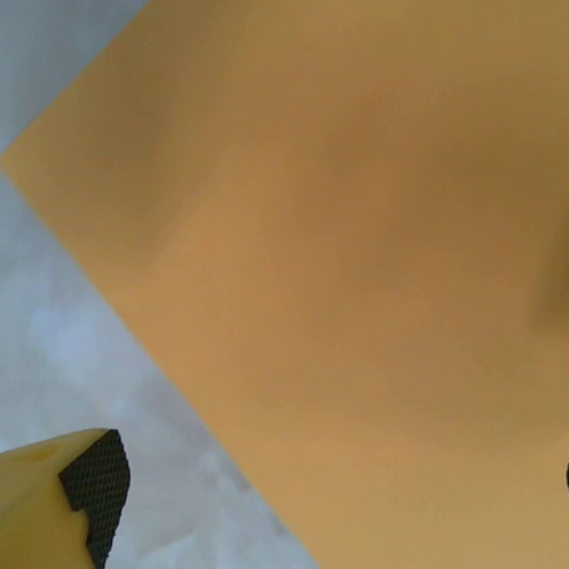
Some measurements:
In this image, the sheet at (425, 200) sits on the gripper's right.
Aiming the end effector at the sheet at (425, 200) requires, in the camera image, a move up.
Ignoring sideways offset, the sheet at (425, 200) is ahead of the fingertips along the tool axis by 39 mm.
